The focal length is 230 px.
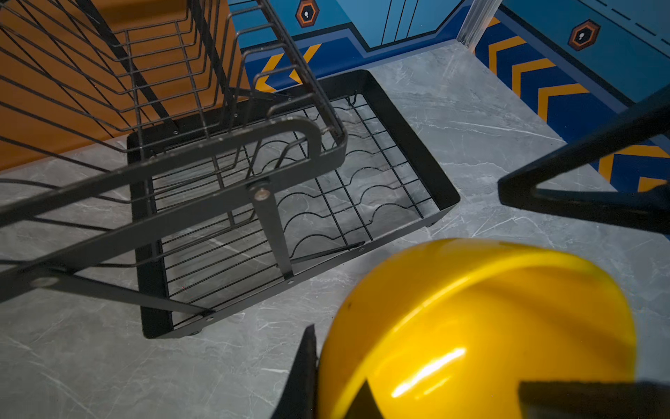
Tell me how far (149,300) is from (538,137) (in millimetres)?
663

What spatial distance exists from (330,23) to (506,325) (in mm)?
535

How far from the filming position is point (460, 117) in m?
0.489

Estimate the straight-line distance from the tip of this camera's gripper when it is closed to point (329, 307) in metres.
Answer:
0.244

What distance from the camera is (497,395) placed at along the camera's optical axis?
0.333ft

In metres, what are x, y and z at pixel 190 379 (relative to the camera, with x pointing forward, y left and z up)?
(0.284, 0.165, -0.198)

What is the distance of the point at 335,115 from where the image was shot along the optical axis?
0.132m

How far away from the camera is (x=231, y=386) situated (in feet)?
0.928

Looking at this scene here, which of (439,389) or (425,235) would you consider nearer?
(439,389)

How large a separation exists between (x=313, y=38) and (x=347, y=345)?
1.769 ft

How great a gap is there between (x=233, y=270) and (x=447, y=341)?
0.986 feet

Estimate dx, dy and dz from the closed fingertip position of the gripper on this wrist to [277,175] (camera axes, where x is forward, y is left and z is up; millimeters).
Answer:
(24, 24, 65)

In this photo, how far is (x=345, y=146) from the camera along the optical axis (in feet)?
0.411

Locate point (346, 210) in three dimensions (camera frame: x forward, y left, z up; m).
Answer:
(0.385, -0.032, -0.008)

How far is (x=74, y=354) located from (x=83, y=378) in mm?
31

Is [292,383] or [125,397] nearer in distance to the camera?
[292,383]

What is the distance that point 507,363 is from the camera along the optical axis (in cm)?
10.0

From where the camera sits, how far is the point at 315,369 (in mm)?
71

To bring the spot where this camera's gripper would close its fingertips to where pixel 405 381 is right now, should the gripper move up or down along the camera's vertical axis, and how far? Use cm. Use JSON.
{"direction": "down", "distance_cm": 2.3}

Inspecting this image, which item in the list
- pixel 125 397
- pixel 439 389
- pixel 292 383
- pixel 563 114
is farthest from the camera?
pixel 563 114

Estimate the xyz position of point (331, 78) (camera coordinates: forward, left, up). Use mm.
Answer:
(421, -9, 211)

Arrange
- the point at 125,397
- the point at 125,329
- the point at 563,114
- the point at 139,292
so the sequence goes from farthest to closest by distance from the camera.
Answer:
the point at 563,114 → the point at 125,329 → the point at 125,397 → the point at 139,292

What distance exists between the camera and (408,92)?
515 millimetres

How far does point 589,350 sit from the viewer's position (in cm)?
8.1

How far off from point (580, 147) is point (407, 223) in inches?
11.07

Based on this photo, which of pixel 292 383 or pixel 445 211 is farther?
pixel 445 211

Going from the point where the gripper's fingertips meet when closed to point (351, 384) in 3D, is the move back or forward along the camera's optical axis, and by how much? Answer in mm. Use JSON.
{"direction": "back", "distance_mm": 37}
